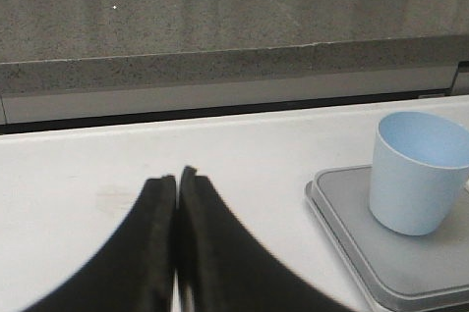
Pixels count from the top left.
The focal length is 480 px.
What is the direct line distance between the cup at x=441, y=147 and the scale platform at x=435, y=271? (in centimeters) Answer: Approximately 10 centimeters.
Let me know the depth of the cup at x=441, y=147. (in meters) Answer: Approximately 0.40 meters.
